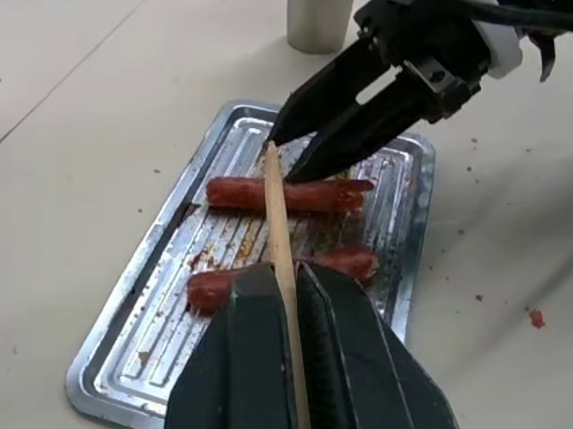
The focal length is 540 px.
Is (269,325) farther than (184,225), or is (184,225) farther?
(184,225)

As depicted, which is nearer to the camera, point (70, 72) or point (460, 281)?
point (460, 281)

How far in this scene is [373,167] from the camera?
12.98 inches

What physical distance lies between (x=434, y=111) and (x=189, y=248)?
13.9 centimetres

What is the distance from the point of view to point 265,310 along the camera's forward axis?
0.075 metres

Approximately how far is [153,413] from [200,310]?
0.054m

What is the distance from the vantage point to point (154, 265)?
0.273m

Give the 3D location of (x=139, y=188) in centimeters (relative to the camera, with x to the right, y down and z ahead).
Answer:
(-8.8, -1.6, 31.6)

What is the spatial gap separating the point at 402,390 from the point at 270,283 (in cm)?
2.6

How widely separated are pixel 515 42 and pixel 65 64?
0.323 metres

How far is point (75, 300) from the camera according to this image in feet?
0.841

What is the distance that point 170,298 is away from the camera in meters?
0.258

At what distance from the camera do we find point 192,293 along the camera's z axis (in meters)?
0.248

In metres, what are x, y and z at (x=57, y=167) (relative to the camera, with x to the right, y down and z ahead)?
(-0.143, -0.029, 0.326)

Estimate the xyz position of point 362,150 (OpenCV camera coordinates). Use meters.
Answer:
(0.038, -0.032, 0.277)

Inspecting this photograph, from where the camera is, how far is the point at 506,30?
228 mm

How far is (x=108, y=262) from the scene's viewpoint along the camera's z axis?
10.82 inches

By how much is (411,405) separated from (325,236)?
0.225 m

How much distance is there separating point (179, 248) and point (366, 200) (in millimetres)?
109

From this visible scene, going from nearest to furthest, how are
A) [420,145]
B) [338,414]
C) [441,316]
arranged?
[338,414] < [441,316] < [420,145]

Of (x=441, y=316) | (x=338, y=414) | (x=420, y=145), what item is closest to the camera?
(x=338, y=414)

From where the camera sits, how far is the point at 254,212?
30.0 centimetres

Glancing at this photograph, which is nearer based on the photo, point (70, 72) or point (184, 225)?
point (184, 225)
